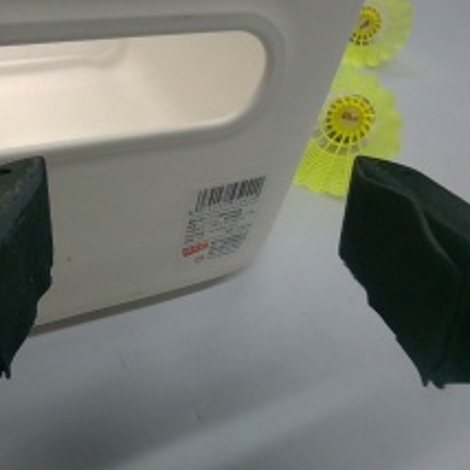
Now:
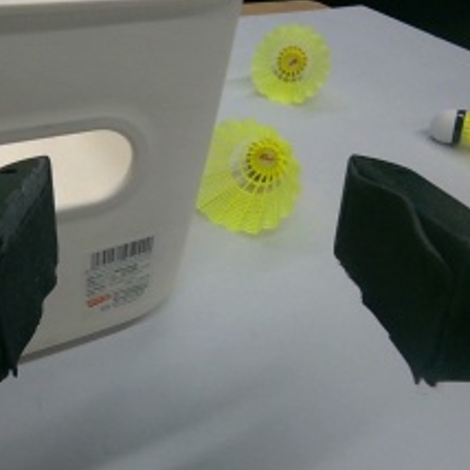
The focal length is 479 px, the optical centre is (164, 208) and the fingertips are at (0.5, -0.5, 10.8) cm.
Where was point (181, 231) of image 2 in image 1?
[289, 175]
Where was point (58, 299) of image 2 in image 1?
[153, 242]
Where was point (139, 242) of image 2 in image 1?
[249, 182]
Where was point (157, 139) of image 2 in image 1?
[294, 51]
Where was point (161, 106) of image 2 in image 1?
[307, 9]
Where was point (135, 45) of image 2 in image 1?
out of view
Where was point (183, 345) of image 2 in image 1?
[269, 311]
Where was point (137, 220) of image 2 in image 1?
[253, 154]
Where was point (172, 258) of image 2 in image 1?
[275, 206]
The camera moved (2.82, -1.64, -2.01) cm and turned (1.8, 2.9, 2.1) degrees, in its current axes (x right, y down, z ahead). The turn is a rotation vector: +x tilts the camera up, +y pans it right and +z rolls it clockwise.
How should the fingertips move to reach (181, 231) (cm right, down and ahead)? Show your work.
Same point in image 1: (289, 175)
Lens distortion: small
Without the rotation = (289, 175) rotated by (-1.8, -2.9, -2.1) degrees = (262, 186)
Parallax in x = 262 - 181 = 81 px
Pixels from centre = 262 - 164 = 98 px
Depth = (focal length * move right - pixels from centre * move ahead) / parallax = (479 * 2.82 - 98 * (-2.01)) / 81 = (1350.78 - (-196.98)) / 81 = 1547.76 / 81 = 19.1 cm
Right of the camera = (x - centre x) * depth / focal length = (181 - 164) * 19.1 / 479 = 0.7 cm
Down from the camera = (y - centre y) * depth / focal length = (231 - 208) * 19.1 / 479 = 0.9 cm
Offset = (right, down, depth) - fingertips = (0.7, 0.9, 19.1) - (0.5, -0.5, 10.8) = (0.2, 1.4, 8.3) cm
Would closing now pinch that exact spot? no
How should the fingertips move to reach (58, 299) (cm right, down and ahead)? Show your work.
Same point in image 1: (153, 242)
Lens distortion: small
Without the rotation = (153, 242) rotated by (-1.8, -2.9, -2.1) degrees = (130, 258)
Parallax in x = 130 - 58 = 72 px
Pixels from centre = 130 - 164 = -34 px
Depth = (focal length * move right - pixels from centre * move ahead) / parallax = (479 * 2.82 - (-34) * (-2.01)) / 72 = (1350.78 - 68.34) / 72 = 1282.44 / 72 = 17.8 cm
Right of the camera = (x - centre x) * depth / focal length = (58 - 164) * 17.8 / 479 = -3.9 cm
Down from the camera = (y - centre y) * depth / focal length = (299 - 208) * 17.8 / 479 = 3.4 cm
Offset = (right, down, depth) - fingertips = (-3.9, 3.4, 17.8) - (0.5, -0.5, 10.8) = (-4.4, 3.9, 7.0) cm
Would closing now pinch that exact spot? no
